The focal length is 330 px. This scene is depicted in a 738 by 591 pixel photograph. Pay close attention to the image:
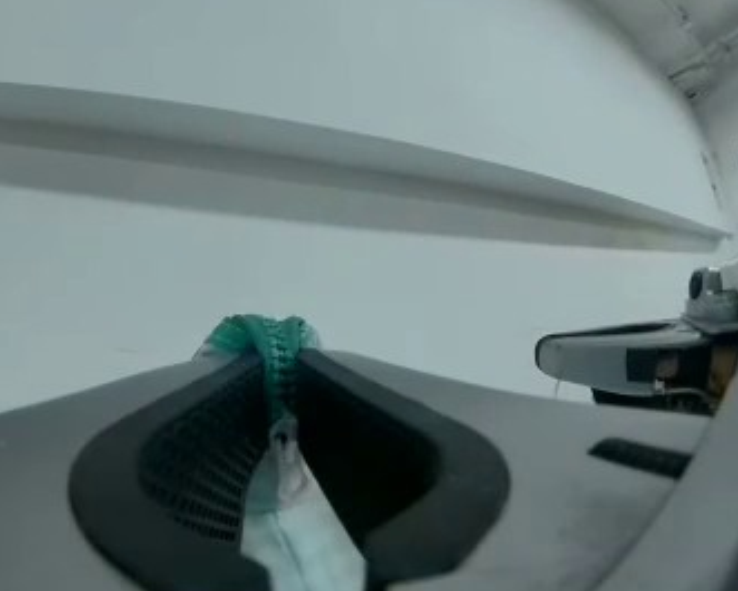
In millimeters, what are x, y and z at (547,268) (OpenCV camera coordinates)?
(597, -63, 1136)

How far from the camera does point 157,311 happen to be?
1.850 feet

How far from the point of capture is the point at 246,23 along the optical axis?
505 mm

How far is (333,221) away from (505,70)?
0.75 meters

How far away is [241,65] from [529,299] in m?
1.03

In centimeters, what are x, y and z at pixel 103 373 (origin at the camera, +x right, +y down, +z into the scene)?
(-46.3, 17.7, 51.5)

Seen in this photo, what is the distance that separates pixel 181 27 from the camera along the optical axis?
437 mm

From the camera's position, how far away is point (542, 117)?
0.96 metres

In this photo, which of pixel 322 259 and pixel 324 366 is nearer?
pixel 324 366

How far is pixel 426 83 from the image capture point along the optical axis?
0.72m

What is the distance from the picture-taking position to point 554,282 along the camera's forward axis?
45.32 inches

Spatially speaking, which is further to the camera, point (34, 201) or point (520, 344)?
point (520, 344)

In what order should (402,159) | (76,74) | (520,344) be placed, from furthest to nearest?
(520,344) > (402,159) > (76,74)

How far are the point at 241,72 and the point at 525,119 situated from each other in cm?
82.8

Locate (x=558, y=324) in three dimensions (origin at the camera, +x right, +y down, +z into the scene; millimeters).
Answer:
(629, 120, 1147)

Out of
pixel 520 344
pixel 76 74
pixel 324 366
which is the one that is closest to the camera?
pixel 324 366

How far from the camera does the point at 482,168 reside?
2.779 ft

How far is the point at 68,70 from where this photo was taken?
1.101ft

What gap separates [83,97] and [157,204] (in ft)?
0.84

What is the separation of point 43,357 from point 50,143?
1.434 ft

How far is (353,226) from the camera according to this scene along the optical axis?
77.8 cm

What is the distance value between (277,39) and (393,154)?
372 mm

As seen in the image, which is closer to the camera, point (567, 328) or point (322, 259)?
point (322, 259)
